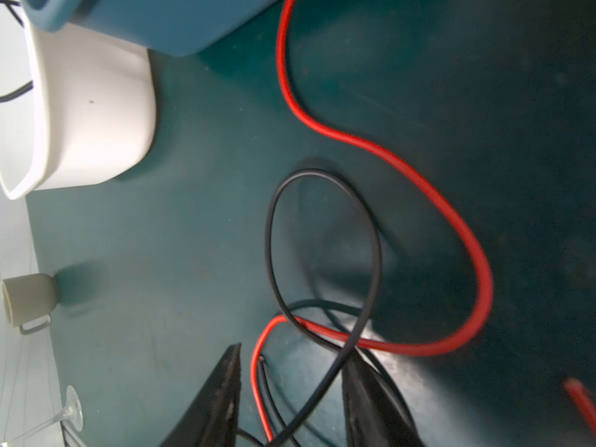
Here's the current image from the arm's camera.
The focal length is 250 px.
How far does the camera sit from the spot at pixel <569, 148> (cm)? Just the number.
7.0
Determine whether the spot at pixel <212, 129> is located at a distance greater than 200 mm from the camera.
no
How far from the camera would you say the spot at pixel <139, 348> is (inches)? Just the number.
9.6
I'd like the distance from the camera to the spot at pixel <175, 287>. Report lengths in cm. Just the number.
19.3
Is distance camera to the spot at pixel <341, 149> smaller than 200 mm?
yes
